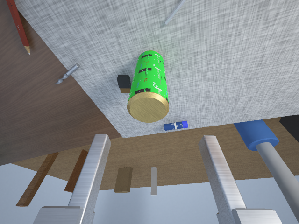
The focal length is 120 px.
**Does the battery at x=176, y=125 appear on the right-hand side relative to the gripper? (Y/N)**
Y.

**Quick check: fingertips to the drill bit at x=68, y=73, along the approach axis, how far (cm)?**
17.3 cm.

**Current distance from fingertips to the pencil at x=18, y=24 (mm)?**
The pencil at x=18, y=24 is 284 mm away.

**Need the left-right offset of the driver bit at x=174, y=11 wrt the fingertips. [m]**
0.031 m right.

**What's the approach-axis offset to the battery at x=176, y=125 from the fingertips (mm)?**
161 mm.

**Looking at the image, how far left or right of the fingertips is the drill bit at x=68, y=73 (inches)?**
I'd say 6.9 in left.

